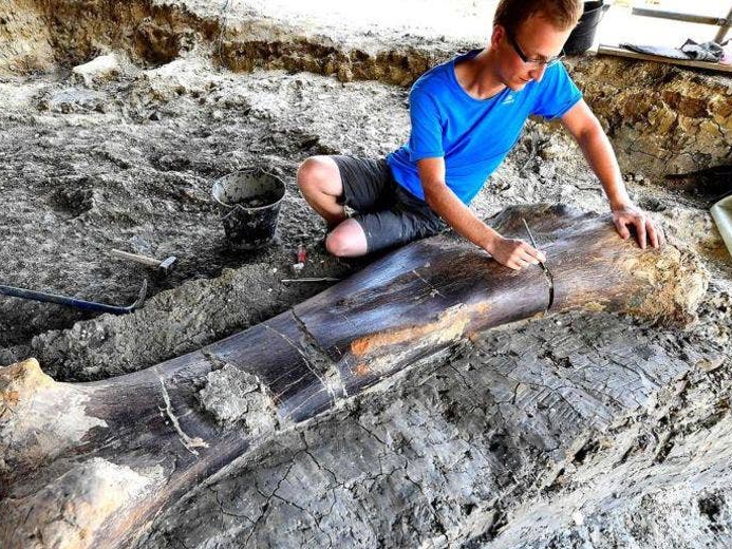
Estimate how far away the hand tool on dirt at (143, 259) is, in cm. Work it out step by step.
Opposite edges: (109, 253), (177, 261)
Real size ≈ 32.8 cm
Size in the image = √((177 - 109)² + (261 - 253)²) = 68 px
Focal length ≈ 510 px
Depth = focal length × real size / size in the image = 510 × 32.8 / 68 = 246.0 cm
